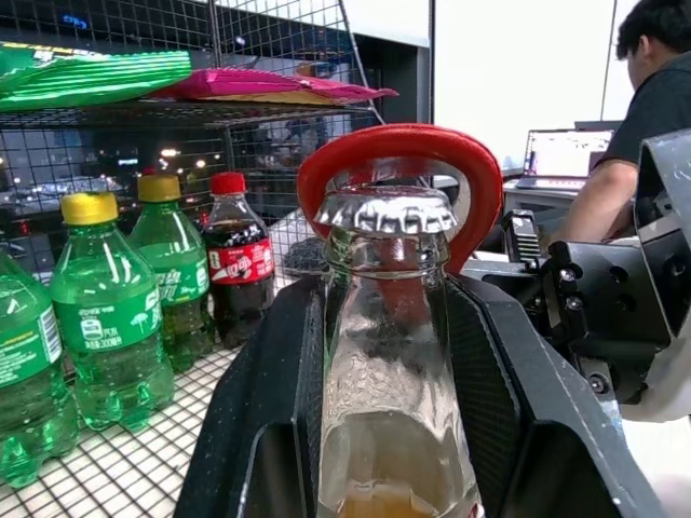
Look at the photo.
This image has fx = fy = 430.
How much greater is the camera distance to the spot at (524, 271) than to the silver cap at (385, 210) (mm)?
around 79 mm
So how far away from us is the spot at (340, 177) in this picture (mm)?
around 94 mm
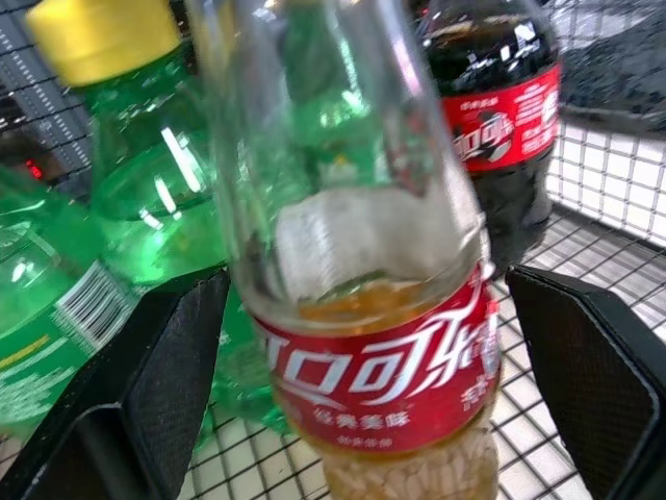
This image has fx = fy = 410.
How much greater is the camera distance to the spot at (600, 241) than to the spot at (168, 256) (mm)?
around 125 mm
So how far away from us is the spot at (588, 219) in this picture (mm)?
around 250 mm
